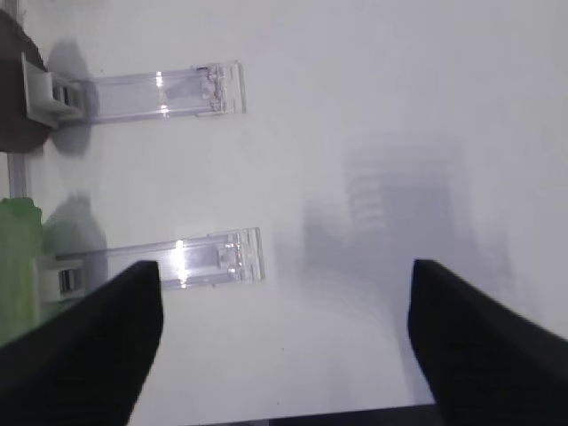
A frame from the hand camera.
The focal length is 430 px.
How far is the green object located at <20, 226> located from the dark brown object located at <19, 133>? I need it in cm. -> 6 cm
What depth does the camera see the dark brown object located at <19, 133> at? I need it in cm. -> 28 cm
